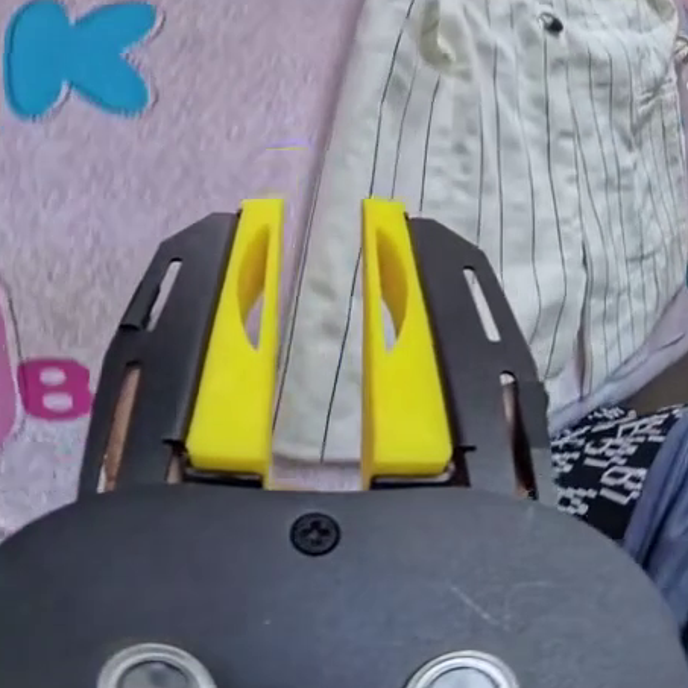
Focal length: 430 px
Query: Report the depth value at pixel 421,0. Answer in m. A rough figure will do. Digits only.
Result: 0.22
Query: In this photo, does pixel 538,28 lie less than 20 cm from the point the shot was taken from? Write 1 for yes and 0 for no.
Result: 0
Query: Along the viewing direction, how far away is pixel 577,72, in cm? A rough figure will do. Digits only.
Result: 30
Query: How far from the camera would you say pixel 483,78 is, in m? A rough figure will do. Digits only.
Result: 0.26
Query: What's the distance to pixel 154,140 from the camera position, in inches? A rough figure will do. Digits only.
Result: 7
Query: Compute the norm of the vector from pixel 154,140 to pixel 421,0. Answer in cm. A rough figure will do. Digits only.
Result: 20
